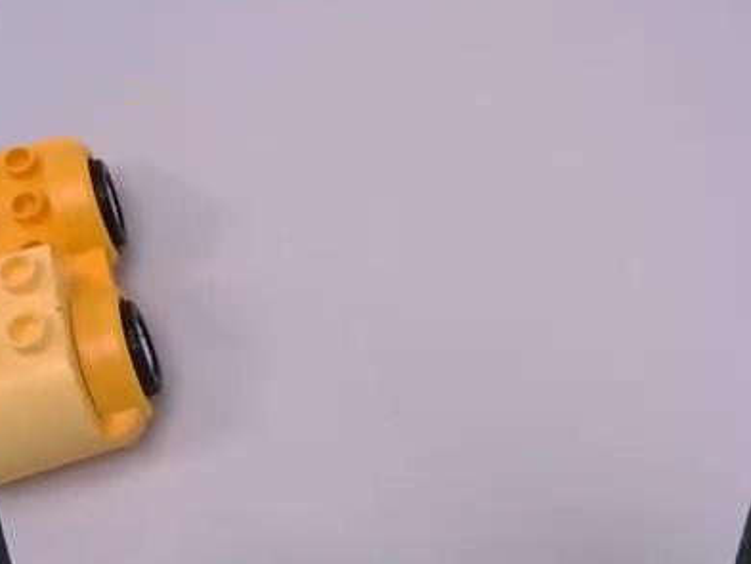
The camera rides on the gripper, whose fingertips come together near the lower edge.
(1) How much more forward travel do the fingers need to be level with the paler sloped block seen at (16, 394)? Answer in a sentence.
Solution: Only counting the approach direction, the paler sloped block seen at (16, 394) is forward of the fingertip plane by 2.8 in.
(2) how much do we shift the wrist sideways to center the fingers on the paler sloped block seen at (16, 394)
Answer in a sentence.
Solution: The off-center distance of the paler sloped block seen at (16, 394) from the gripper centerline is 3.2 in left.
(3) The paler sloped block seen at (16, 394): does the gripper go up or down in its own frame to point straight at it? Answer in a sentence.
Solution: In the gripper's frame, pointing straight at the paler sloped block seen at (16, 394) requires the gripper to move down.
